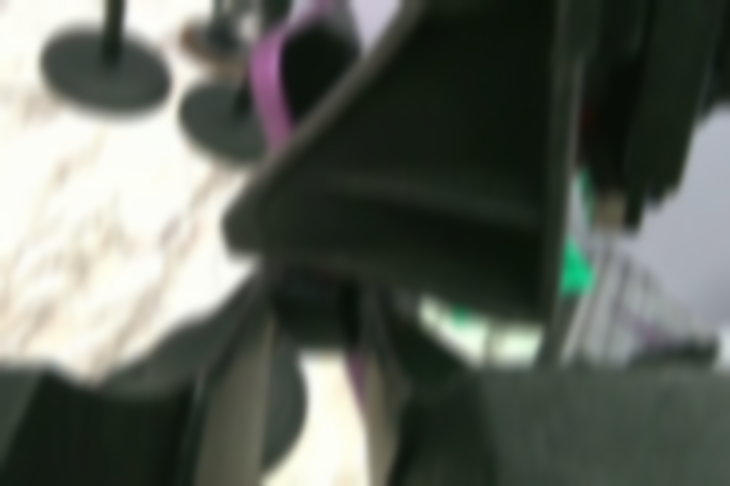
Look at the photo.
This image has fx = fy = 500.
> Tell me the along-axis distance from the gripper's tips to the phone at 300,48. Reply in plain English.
The phone at 300,48: 1.2 in.
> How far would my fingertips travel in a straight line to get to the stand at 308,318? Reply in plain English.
approx 0.5 in
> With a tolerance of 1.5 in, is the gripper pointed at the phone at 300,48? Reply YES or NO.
NO.
